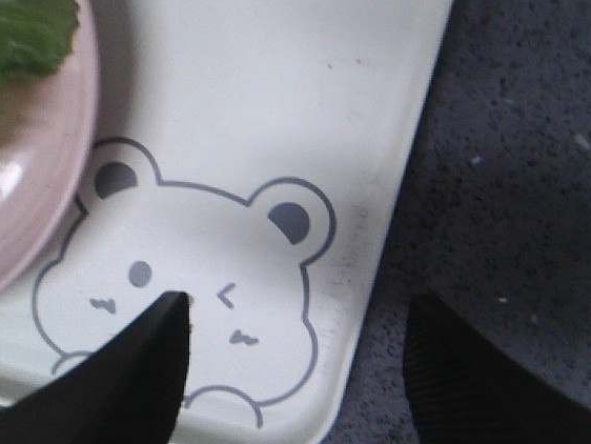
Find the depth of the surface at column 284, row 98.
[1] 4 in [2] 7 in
2

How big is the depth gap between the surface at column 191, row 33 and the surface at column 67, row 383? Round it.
4 in.

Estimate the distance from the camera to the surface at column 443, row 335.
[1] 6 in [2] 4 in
2

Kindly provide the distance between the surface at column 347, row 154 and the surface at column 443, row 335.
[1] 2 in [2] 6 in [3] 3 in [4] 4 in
4

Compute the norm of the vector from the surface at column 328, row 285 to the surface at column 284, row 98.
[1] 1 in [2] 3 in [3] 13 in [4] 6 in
2

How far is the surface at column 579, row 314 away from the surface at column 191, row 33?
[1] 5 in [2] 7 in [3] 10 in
2

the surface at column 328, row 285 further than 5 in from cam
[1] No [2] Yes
2

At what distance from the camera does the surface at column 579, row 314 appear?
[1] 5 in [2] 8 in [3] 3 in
2

